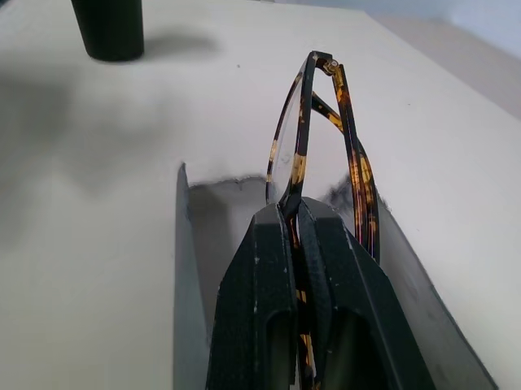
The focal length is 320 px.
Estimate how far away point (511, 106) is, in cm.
38.9
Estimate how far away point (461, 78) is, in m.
0.44
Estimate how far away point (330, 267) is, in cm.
6.3
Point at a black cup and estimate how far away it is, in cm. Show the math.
Position in the image: (112, 28)
Edge pixels: (80, 30), (142, 30)
Span in pixels = 142 - 80 = 62 px
True span ≈ 5.8 cm
Depth = focal length · true span / span in pixels = 320 · 5.8 / 62 = 29.9 cm
